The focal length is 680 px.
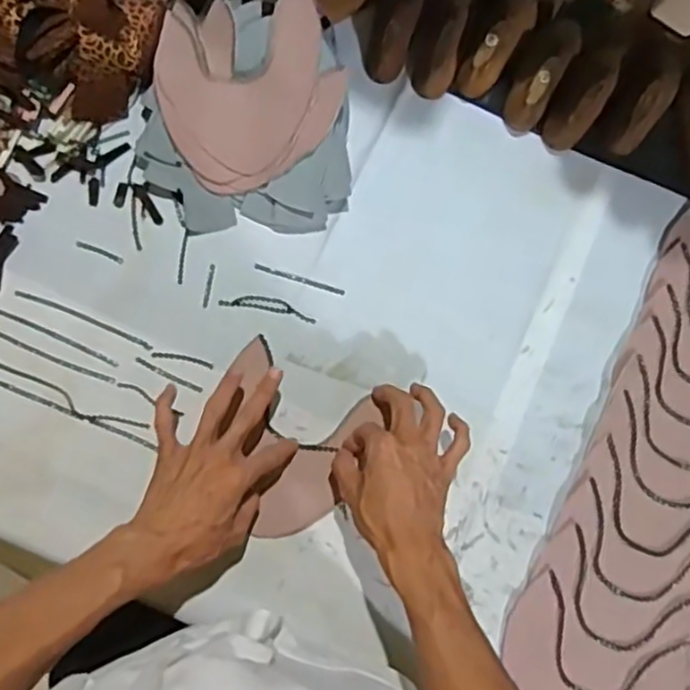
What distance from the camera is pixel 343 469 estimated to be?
1.963 ft

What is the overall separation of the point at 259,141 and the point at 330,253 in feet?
0.428

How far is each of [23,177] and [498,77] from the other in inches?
19.87

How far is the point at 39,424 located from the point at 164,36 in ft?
1.302

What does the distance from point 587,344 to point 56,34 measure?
601mm

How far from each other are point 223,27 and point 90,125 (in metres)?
0.172

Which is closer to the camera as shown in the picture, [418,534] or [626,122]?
[418,534]

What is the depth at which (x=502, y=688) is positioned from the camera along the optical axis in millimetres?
447

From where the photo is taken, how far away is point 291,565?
0.648 metres

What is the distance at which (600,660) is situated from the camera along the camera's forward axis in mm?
645

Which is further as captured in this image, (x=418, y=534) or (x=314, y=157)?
(x=314, y=157)

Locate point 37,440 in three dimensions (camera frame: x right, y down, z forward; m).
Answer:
(-0.291, 0.088, 0.645)

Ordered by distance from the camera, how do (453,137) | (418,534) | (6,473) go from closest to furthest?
(418,534) < (6,473) < (453,137)

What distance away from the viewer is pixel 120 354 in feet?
2.180

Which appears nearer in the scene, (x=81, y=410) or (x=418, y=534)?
(x=418, y=534)

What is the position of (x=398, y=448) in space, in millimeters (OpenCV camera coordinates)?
(44, 84, 574)

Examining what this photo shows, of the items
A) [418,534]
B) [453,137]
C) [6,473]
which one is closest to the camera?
[418,534]

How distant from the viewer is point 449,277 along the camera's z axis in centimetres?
69.5

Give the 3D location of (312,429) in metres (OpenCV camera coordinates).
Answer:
(-0.032, 0.080, 0.662)

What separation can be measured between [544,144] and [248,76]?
1.038 ft

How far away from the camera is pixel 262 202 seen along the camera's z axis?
0.678 meters

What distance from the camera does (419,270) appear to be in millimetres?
694

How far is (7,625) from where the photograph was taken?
0.423 m
